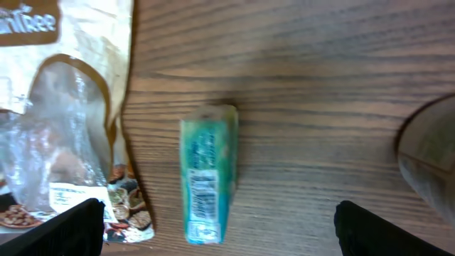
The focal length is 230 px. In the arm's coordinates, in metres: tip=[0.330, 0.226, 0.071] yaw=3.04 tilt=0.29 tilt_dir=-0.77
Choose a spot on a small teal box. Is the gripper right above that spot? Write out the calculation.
Small teal box: pixel (206, 171)
Going straight down, the gripper lands at: (249, 149)
Offset right in the image: about -0.016 m
Offset up in the image: about 0.003 m
Image right, in the arm's axes = (cos(yaw), sin(yaw)) = (cos(3.04), sin(3.04)) = (-0.995, 0.101)
Image up, in the arm's axes = (-sin(yaw), cos(yaw)) = (-0.101, -0.995)
Move = offset right * image right + offset up * image up = -0.016 * (-0.995, 0.101) + 0.003 * (-0.101, -0.995) = (0.016, -0.005) m
Target = tip + move = (0.330, 0.226) + (0.016, -0.005) = (0.346, 0.221) m
Distance to move = sqrt(0.016^2 + (-0.005)^2) = 0.017 m
Lined up (within 0.02 m)? 0.017 < 0.02, so yes
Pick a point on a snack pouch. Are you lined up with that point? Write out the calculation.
Snack pouch: pixel (64, 106)
Going straight down, the gripper lands at: (249, 149)
Offset right in the image: about -0.132 m
Offset up in the image: about 0.029 m
Image right, in the arm's axes = (cos(yaw), sin(yaw)) = (cos(3.04), sin(3.04)) = (-0.995, 0.101)
Image up, in the arm's axes = (-sin(yaw), cos(yaw)) = (-0.101, -0.995)
Move = offset right * image right + offset up * image up = -0.132 * (-0.995, 0.101) + 0.029 * (-0.101, -0.995) = (0.128, -0.042) m
Target = tip + move = (0.330, 0.226) + (0.128, -0.042) = (0.458, 0.184) m
Distance to move = sqrt(0.128^2 + (-0.042)^2) = 0.135 m
Lined up (within 0.02 m)? 0.135 >= 0.02, so no
